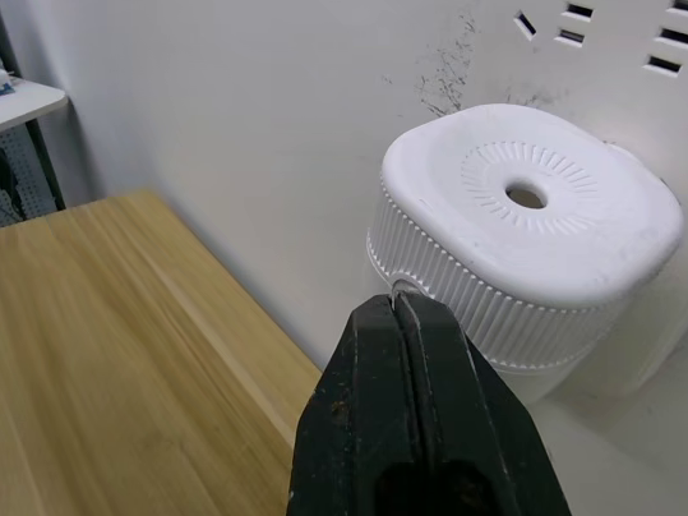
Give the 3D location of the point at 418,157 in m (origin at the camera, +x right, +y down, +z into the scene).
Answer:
(0.015, -0.021, 0.104)

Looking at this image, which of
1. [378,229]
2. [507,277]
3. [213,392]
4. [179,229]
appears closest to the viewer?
[507,277]

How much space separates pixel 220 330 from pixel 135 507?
5.53 inches

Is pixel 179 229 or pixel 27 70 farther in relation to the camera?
pixel 27 70

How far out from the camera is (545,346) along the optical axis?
92mm

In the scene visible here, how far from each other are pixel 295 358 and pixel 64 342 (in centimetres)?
17.2

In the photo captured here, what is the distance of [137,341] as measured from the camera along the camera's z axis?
37.7cm

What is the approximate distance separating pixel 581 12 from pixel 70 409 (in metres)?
0.353

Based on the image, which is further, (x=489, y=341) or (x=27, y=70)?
(x=27, y=70)

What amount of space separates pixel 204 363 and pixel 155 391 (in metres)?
0.039

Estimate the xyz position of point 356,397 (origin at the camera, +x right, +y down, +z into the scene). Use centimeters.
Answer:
(0.2, 1.8, 6.5)

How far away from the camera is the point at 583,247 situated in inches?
3.62

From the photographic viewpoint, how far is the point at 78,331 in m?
0.382

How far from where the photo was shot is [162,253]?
1.524ft

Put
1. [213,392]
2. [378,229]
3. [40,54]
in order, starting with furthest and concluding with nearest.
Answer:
[40,54], [213,392], [378,229]

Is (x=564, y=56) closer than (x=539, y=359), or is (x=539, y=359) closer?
(x=539, y=359)

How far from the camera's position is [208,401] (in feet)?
1.115

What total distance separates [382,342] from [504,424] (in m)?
0.020

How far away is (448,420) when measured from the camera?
0.061 metres

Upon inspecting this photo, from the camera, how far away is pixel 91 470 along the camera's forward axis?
29.5cm

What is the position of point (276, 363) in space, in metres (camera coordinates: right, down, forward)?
(-0.050, 0.079, 0.370)

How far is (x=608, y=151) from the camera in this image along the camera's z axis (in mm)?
119

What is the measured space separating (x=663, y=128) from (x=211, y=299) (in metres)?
0.362
